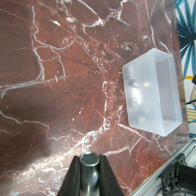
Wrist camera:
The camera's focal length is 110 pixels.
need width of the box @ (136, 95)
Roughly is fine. 0.13m
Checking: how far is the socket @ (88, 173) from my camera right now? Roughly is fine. 0.07m
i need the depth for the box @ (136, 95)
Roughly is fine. 0.22m
